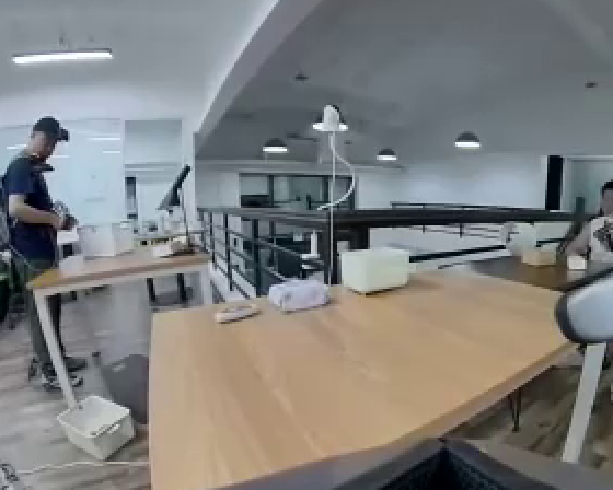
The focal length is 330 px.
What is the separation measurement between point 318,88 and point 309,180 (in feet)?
5.358

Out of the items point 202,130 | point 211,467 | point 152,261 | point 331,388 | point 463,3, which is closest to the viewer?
point 211,467

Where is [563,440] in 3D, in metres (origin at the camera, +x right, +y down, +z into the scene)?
(1.043, 0.871, 0.972)

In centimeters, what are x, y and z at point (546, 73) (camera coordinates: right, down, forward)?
(327.9, -272.5, 374.7)

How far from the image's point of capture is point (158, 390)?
22.39 inches

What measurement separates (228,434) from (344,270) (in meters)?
0.709

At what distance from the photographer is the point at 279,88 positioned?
5608 mm

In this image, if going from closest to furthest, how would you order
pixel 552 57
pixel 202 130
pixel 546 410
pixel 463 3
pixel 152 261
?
pixel 546 410 → pixel 152 261 → pixel 463 3 → pixel 552 57 → pixel 202 130

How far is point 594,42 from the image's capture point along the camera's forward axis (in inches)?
106.07

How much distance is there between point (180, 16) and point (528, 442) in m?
5.453

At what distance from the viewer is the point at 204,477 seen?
1.155ft

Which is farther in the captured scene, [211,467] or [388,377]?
[388,377]

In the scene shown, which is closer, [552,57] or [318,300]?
[318,300]

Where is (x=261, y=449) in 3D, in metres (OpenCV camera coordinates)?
(-0.072, 0.254, 0.394)

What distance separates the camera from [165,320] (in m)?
0.939

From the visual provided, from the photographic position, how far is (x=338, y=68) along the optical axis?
15.583 feet

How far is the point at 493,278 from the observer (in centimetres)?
112.2

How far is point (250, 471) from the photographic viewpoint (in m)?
0.354

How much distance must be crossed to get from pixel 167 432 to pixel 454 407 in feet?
1.360

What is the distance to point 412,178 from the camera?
19.311 feet

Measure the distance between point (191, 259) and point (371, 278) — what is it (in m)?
1.262

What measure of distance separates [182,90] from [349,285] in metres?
5.027
